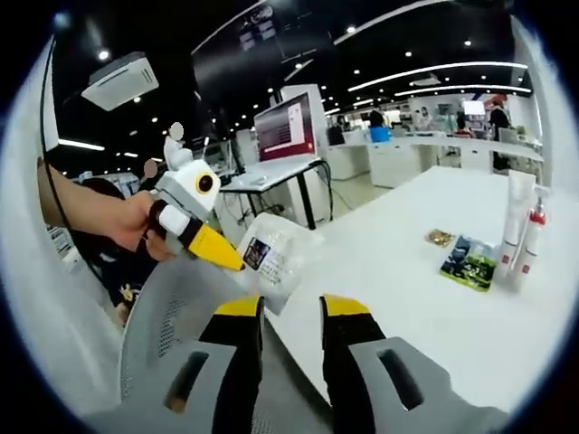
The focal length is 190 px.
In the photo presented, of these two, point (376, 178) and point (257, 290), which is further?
point (376, 178)

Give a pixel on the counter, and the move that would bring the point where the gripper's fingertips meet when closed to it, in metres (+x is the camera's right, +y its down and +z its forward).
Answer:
(407, 289), offset (0.186, 0.074, 0.136)

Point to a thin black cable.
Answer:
[51, 182]

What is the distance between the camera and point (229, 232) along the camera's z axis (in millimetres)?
1879

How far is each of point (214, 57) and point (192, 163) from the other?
2.319 ft

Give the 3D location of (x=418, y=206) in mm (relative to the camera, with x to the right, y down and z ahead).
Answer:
(407, -23, 517)

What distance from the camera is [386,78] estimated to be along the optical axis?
152.06 inches

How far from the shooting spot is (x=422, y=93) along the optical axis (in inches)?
153.71

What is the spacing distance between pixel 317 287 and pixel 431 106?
6.006 metres

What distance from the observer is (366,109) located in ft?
15.555

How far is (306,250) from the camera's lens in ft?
0.412

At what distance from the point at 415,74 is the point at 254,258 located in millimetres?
6196

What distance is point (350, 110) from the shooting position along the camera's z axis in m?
4.793

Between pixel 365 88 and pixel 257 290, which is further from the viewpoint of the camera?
pixel 365 88

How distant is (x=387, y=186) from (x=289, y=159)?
265.6 centimetres

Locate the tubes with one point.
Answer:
[522,226]

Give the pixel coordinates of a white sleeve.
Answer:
[41,280]

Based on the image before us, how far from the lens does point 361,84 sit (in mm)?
4343

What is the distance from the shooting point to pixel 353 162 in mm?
3622

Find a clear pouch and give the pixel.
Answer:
(276, 257)

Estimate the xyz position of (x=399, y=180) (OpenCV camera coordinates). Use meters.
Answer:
(1.648, -0.509, 2.564)

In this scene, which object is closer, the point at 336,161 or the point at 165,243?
the point at 165,243
